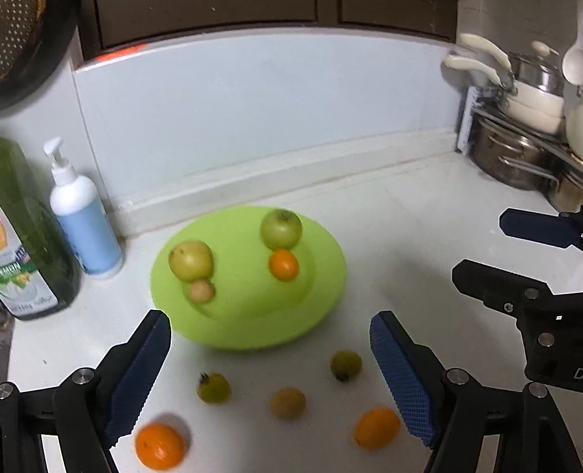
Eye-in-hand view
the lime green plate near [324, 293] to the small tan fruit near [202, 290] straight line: 12.5 centimeters
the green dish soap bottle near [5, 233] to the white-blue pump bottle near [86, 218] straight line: 9.7 centimeters
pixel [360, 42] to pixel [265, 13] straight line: 15.3 centimeters
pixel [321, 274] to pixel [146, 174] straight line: 26.8 centimeters
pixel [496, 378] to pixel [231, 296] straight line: 29.9 centimeters
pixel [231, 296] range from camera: 32.4 centimeters
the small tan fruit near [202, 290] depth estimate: 30.3 centimeters
